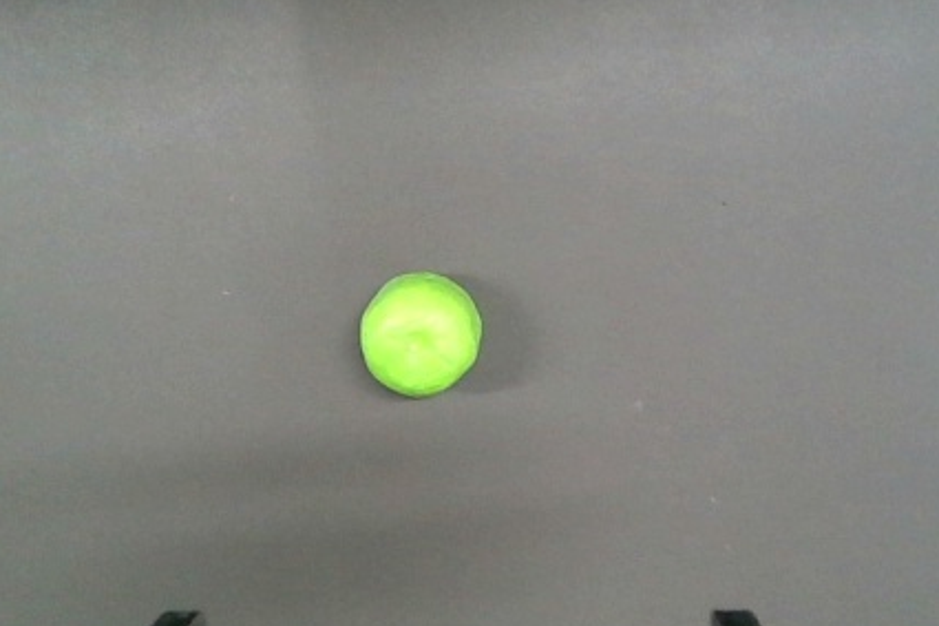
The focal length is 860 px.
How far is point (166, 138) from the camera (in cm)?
56.8
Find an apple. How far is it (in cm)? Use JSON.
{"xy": [420, 337], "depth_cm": 51.6}
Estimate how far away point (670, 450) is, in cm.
59.7
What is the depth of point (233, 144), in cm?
56.7
